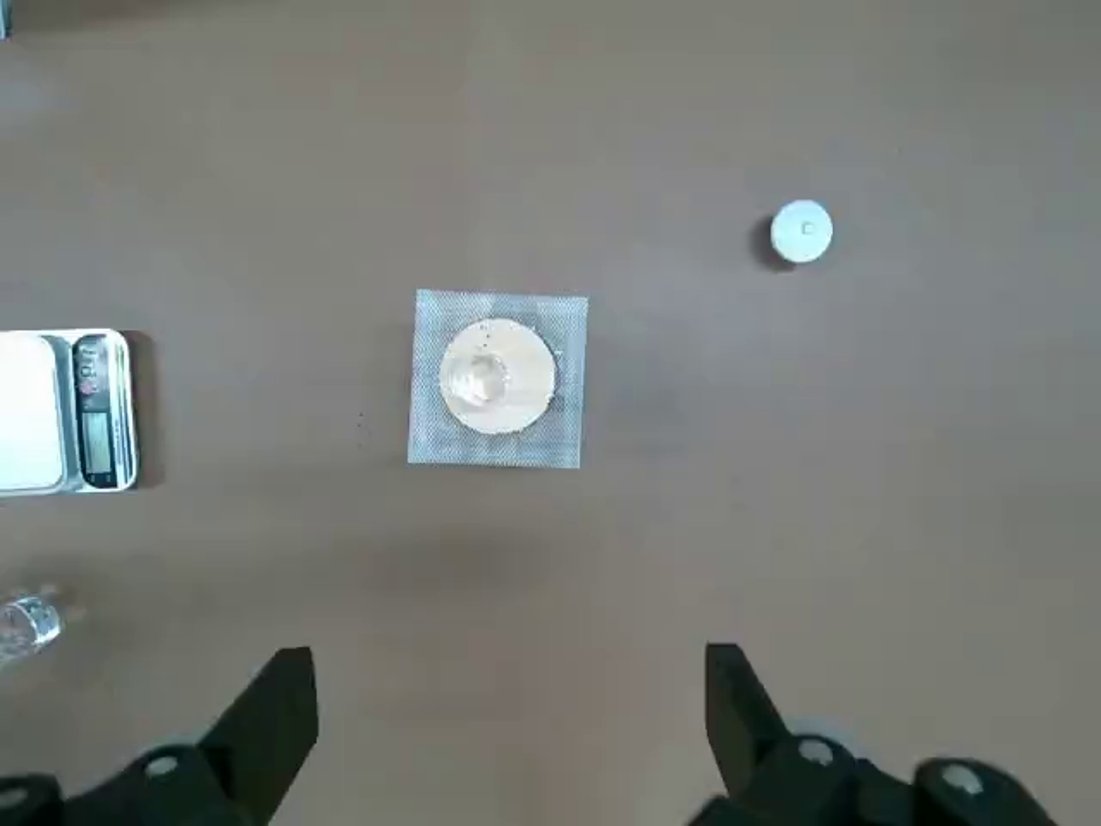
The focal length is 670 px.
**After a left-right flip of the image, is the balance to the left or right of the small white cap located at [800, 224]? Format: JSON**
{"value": "right"}

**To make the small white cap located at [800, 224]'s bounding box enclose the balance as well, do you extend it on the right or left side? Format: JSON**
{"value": "left"}

